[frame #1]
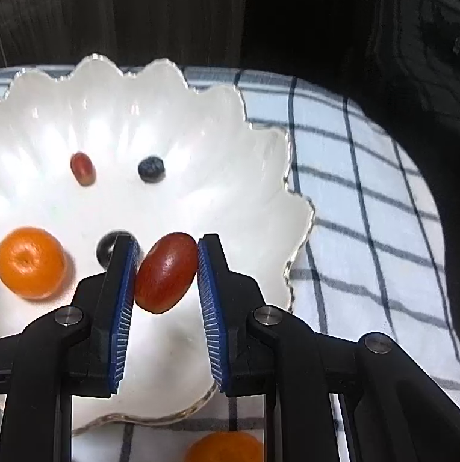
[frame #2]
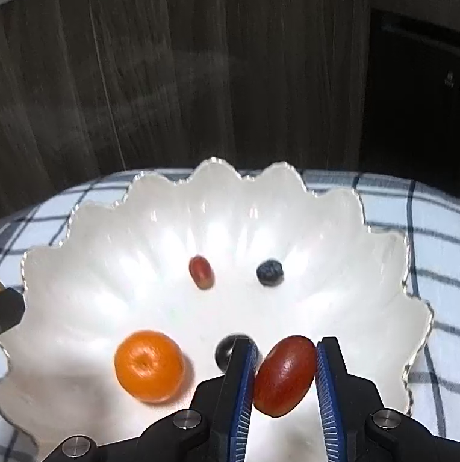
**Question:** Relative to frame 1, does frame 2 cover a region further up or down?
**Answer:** Up

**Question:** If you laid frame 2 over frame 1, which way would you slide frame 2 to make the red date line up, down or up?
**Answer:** Up

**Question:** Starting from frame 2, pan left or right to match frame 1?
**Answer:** Right

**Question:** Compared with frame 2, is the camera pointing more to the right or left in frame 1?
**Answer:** Right

